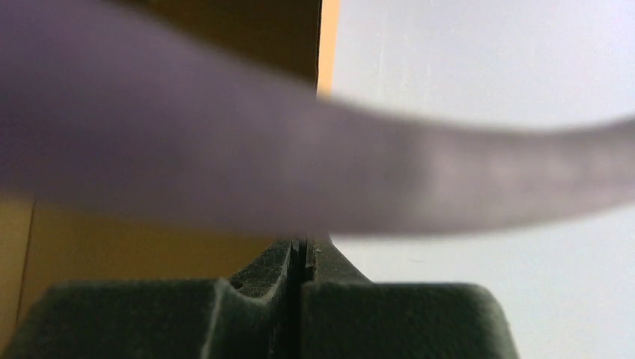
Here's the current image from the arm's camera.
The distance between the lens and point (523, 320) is 18.1 inches.
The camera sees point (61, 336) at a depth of 1.2 inches.
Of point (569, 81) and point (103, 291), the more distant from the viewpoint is point (569, 81).
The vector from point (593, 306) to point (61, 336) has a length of 23.5 inches.
